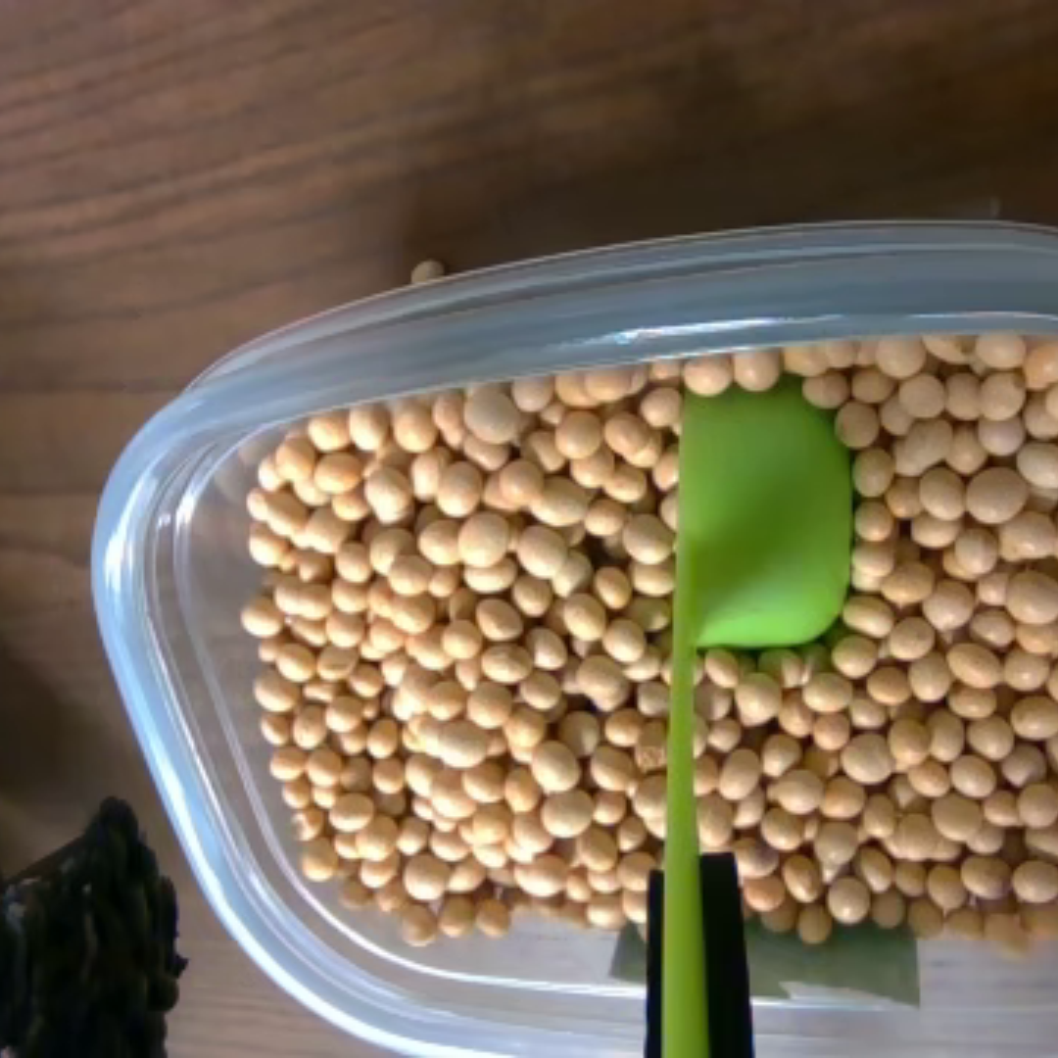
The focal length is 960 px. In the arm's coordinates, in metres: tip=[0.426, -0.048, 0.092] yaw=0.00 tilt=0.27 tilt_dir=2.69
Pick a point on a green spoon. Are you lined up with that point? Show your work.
Green spoon: at (762, 577)
Going straight down, the gripper lands at: (690, 657)
Offset right in the image ≈ 0.010 m
Offset up in the image ≈ 0.014 m
Image right, in the arm's axes = (cos(yaw), sin(yaw)) = (cos(0.00), sin(0.00)) = (1.000, 0.000)
Image up, in the arm's axes = (-sin(yaw), cos(yaw)) = (0.000, 1.000)
Move = offset right × image right + offset up × image up = 0.010 × (1.000, 0.000) + 0.014 × (0.000, 1.000) = (0.010, 0.014) m
New position = tip + move = (0.426, -0.048) + (0.010, 0.014) = (0.436, -0.034) m
Length of the move = √(0.010² + 0.014²) = 0.017 m
Lined up (within 0.02 m)? 0.017 < 0.02, so yes
